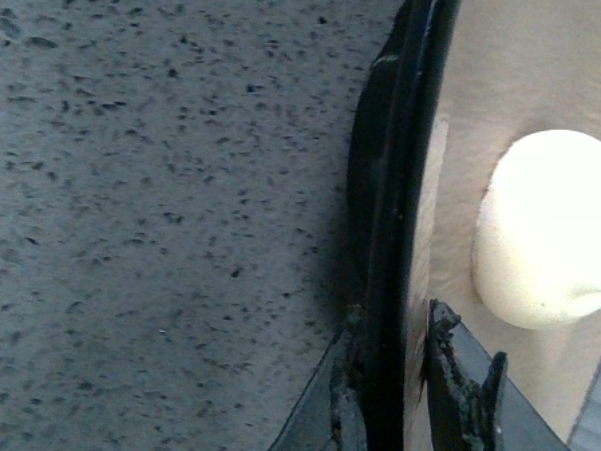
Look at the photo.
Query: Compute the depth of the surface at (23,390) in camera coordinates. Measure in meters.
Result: Somewhere near 0.107 meters.
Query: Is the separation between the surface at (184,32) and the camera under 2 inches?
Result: no
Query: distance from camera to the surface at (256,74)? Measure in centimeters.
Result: Somewhere near 12.4 centimeters.
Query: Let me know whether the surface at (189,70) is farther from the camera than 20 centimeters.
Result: no
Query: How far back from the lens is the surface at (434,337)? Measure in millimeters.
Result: About 86 millimeters.
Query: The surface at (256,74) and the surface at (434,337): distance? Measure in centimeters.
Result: My estimate is 7.3 centimeters.
